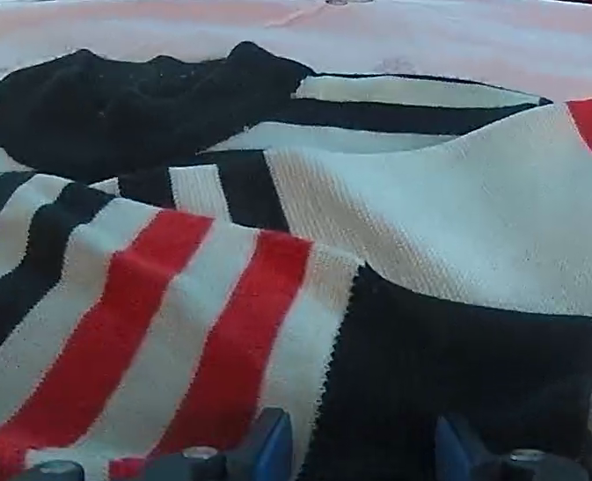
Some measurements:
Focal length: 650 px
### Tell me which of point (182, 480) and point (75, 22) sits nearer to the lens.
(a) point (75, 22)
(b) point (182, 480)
b

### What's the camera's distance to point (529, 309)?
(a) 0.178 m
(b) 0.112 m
a

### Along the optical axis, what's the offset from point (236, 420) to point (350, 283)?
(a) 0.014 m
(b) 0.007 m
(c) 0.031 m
c

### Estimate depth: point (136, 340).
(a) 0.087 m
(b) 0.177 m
b

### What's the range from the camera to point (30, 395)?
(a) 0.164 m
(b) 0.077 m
a

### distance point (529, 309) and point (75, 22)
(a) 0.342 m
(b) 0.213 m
a

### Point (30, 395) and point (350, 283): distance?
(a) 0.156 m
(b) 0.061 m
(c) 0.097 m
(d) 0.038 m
c

